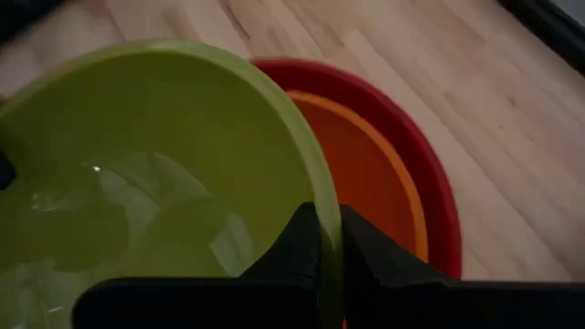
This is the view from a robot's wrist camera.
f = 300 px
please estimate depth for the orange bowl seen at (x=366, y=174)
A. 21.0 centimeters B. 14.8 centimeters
A
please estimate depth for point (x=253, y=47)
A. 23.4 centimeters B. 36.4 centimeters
B
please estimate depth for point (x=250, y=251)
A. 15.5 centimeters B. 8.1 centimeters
A
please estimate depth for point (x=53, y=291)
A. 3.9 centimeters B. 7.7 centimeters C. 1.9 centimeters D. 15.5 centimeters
D
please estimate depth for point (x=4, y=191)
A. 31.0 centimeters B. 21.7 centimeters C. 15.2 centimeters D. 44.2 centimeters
C
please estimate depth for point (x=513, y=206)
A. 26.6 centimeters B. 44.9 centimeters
A
